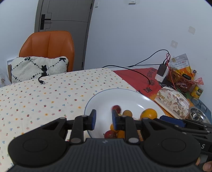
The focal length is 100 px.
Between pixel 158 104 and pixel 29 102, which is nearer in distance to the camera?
pixel 29 102

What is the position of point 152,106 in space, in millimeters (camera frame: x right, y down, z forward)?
(138, 53, 260)

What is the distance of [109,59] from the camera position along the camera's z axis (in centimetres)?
123.4

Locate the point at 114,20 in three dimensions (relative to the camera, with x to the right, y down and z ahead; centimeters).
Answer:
(11.5, -82.2, 99.5)

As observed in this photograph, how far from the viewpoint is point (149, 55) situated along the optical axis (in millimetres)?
791

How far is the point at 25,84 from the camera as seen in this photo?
27.9cm

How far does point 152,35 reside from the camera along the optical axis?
703mm

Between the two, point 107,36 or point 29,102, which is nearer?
point 29,102

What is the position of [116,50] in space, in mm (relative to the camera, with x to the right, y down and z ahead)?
(141, -448, 1095)

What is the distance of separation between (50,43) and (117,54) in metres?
0.742

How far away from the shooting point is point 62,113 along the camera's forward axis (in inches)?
8.82

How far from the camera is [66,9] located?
1.045 metres

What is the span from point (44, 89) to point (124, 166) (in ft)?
1.066

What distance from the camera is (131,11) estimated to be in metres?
0.775

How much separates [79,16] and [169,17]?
131.7 cm

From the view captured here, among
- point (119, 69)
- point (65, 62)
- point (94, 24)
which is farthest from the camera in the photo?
point (94, 24)

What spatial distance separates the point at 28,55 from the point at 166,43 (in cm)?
110.5

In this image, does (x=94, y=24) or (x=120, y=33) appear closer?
(x=120, y=33)

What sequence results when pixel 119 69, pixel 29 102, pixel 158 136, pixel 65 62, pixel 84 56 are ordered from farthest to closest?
1. pixel 84 56
2. pixel 65 62
3. pixel 119 69
4. pixel 29 102
5. pixel 158 136

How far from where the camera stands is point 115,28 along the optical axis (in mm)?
1021

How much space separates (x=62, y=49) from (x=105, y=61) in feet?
2.376

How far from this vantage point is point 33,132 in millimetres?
55

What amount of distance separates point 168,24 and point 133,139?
34.94 inches
